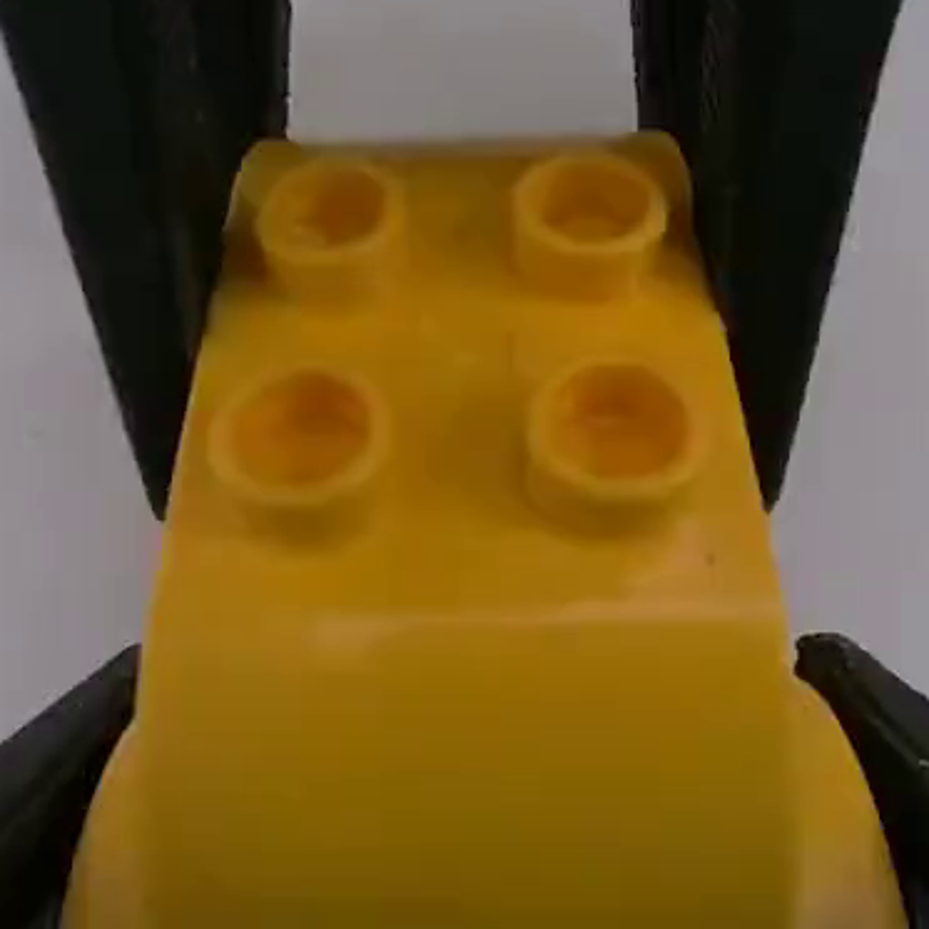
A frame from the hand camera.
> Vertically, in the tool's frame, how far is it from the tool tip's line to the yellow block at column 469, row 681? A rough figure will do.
You need 4 cm up.
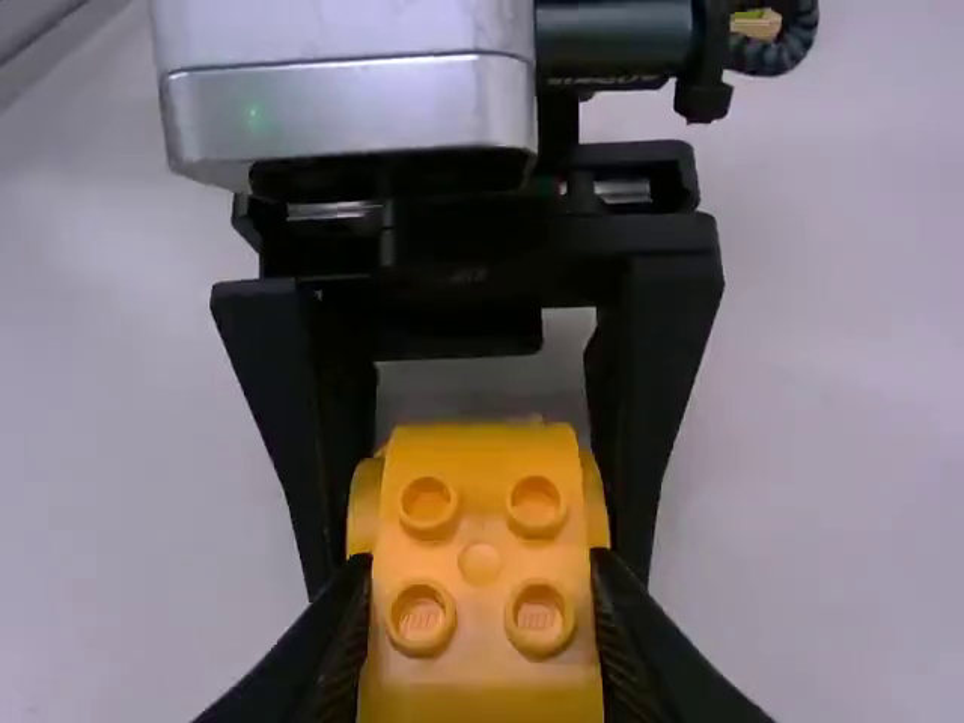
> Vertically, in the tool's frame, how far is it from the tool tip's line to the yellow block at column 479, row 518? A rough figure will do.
You need 1 cm up.
